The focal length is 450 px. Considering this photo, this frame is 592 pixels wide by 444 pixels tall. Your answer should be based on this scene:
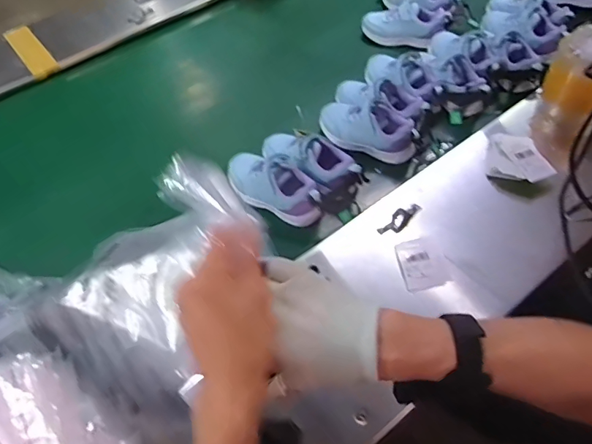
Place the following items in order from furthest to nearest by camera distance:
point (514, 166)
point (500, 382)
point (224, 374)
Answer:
point (514, 166), point (500, 382), point (224, 374)

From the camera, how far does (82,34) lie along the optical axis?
3.557 feet

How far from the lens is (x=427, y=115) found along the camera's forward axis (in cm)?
78.4

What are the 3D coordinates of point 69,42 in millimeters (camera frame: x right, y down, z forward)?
(-534, -424, 1072)

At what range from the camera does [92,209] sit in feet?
3.55

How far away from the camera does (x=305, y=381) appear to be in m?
0.37

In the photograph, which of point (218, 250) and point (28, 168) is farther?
point (28, 168)

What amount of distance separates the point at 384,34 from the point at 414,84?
0.20m

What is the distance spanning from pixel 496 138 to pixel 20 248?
98.9 centimetres

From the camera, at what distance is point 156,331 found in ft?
1.35

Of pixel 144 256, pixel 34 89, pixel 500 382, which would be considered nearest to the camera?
pixel 500 382

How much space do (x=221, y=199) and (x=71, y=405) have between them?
0.710ft

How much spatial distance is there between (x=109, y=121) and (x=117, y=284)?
0.76m

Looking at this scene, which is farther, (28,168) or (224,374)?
(28,168)

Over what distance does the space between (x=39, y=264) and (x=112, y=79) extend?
0.46 meters

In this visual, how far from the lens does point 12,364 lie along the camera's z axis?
0.40 metres

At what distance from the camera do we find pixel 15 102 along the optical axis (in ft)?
3.25

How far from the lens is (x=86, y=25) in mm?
1107

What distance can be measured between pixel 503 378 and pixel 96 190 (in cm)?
99.5

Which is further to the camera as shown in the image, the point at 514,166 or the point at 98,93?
the point at 98,93

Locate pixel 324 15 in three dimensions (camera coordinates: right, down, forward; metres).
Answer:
(0.069, -0.491, 1.078)

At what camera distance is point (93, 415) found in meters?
0.40

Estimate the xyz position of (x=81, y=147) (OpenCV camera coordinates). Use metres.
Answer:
(-0.504, -0.174, 1.065)
